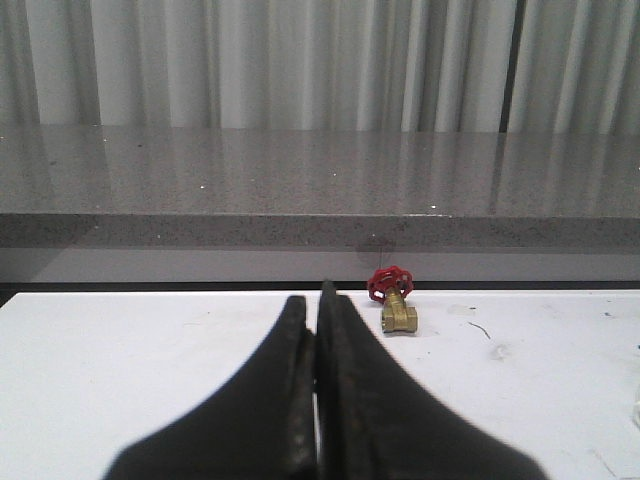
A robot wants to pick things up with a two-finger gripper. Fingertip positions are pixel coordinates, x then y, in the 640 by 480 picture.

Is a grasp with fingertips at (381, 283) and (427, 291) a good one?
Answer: No

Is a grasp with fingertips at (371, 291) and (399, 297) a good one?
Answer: No

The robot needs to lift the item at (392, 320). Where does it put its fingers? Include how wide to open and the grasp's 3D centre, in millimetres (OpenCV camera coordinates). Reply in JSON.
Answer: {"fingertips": [[358, 289], [413, 299]], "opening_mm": 61, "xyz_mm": [71, 84, 537]}

